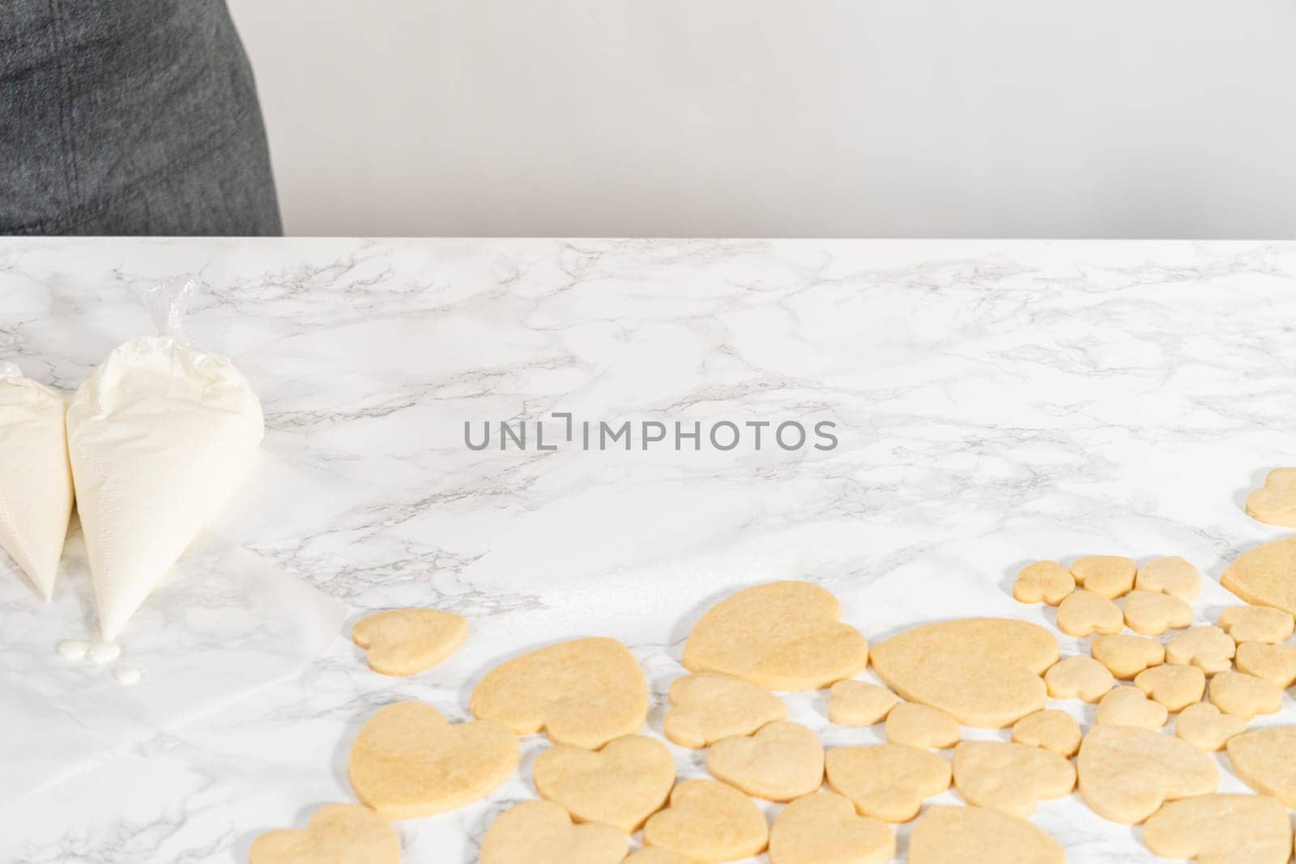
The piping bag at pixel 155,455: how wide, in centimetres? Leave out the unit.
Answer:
9.6
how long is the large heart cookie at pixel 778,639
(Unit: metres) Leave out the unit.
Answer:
0.085
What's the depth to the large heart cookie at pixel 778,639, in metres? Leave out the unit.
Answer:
0.874
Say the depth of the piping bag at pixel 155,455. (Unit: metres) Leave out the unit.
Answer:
0.944
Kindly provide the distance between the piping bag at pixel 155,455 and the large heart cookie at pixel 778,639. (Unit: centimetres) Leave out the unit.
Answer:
33.3
